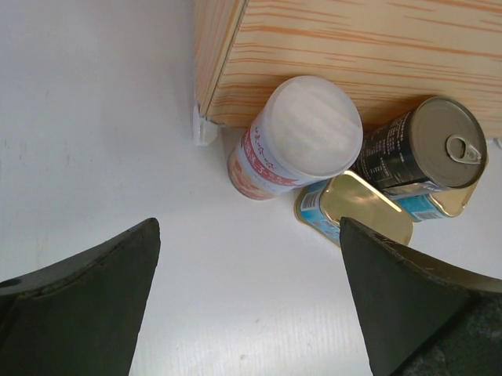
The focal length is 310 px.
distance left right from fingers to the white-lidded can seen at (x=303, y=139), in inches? From here, 1.3 in to the right.
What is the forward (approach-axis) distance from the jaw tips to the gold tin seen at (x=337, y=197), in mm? That'd be 82 mm.
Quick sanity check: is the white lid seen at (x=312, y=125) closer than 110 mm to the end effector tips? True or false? True
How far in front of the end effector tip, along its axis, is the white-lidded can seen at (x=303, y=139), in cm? Something like 5.8 cm.
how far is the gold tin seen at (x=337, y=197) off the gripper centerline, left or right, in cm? From here, 7.6 cm to the right.
